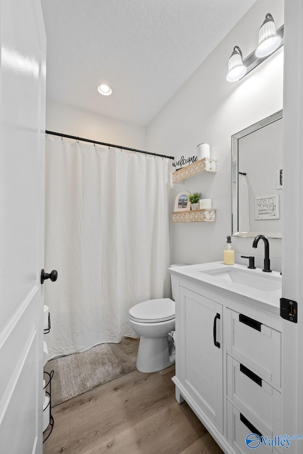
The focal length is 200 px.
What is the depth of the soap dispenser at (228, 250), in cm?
144.4
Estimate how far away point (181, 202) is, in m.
2.07
